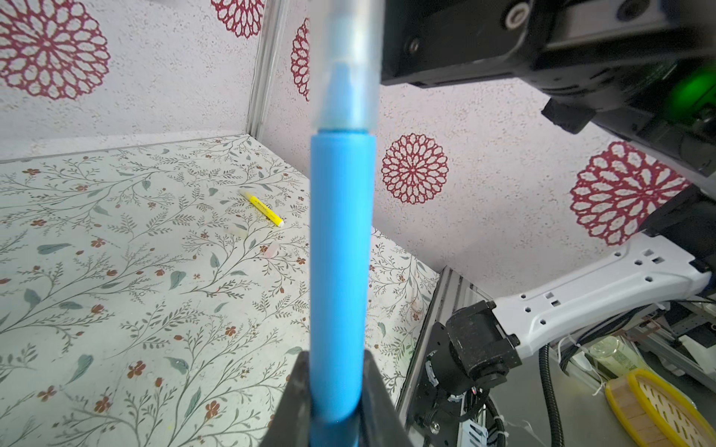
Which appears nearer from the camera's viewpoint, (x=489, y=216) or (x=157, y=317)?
(x=157, y=317)

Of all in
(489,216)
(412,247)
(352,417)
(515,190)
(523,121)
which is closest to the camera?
(352,417)

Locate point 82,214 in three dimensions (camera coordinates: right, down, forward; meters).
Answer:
(-0.403, -0.009, 0.399)

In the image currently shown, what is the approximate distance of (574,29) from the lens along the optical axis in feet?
0.24

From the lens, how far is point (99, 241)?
1.236 ft

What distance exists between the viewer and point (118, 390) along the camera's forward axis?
0.27 meters

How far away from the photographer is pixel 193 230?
0.46 metres

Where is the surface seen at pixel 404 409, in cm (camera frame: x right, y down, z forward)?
(9.8, 25.5, 36.3)

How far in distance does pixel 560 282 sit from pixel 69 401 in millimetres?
561

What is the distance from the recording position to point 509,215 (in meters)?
0.56

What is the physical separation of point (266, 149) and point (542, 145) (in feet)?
2.28

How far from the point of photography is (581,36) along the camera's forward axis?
0.07 meters

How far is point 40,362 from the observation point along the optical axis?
26.0cm

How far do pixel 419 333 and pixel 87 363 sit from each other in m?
0.48

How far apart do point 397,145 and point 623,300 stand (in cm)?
48.3

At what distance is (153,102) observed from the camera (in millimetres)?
591

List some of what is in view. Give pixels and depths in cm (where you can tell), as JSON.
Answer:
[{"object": "tabletop", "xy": [116, 289], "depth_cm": 33.7}, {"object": "blue pen", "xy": [338, 251]}, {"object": "translucent cap", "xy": [347, 70]}]

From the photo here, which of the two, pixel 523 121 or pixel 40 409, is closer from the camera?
pixel 40 409
